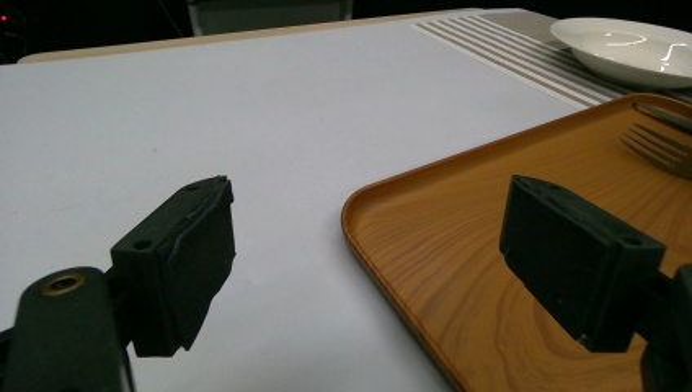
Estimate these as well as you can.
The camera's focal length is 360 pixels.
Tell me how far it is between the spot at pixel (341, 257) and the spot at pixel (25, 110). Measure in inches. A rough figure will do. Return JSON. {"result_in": 13}
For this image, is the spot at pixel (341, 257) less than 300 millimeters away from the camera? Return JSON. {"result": true}
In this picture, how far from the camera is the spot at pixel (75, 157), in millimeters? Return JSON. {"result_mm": 260}
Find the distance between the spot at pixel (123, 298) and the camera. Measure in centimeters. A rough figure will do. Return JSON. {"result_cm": 7}
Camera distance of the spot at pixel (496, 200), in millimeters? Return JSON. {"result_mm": 238}
